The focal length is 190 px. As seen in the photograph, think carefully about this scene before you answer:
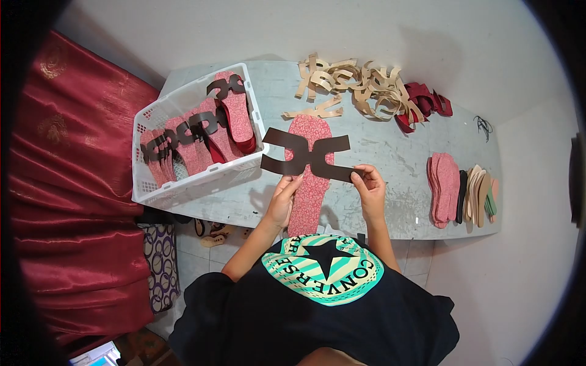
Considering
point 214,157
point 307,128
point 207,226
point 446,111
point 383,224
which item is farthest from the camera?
point 207,226

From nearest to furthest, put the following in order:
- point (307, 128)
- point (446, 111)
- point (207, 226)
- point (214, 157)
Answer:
point (307, 128), point (214, 157), point (446, 111), point (207, 226)

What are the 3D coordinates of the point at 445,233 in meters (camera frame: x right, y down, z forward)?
(0.617, 0.220, 0.584)

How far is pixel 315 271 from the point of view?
24.1cm

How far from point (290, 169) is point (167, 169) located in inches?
19.78

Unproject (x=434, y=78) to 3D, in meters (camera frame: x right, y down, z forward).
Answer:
(0.619, -0.463, 0.583)

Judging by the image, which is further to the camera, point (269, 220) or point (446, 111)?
point (446, 111)

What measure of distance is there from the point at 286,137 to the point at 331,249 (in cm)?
19.9

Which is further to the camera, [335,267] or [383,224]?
[383,224]

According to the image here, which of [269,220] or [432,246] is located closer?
[269,220]

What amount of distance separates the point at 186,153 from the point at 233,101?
22.8cm

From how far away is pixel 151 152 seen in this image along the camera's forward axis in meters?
0.48

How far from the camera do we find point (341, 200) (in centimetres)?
60.9

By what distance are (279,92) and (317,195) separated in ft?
1.61

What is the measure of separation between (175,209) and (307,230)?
1.702 ft

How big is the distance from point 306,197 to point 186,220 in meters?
1.27

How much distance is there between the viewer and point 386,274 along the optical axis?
325mm

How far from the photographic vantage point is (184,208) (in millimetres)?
585

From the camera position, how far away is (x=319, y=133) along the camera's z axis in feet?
1.01

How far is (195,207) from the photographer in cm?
58.7

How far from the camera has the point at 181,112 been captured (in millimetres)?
575

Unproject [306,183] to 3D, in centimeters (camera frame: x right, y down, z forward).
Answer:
(1.5, 0.5, 34.0)

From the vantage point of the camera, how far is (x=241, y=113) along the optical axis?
488 mm
